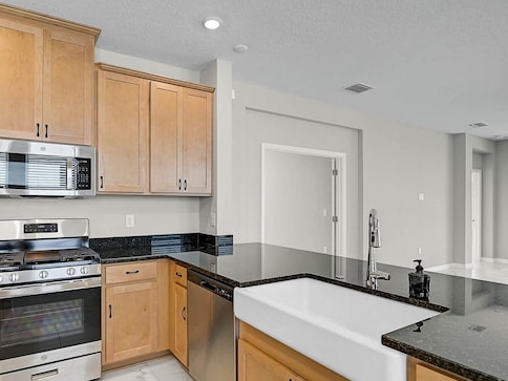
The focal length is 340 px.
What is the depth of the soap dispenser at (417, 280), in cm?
155.4
